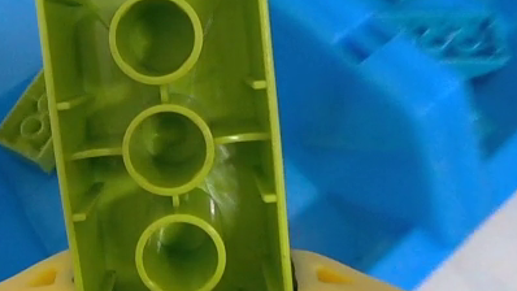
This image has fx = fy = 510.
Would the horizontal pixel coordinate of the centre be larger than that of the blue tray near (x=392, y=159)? no
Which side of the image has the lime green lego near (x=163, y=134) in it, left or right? left
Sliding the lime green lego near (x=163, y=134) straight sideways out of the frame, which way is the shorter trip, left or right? left
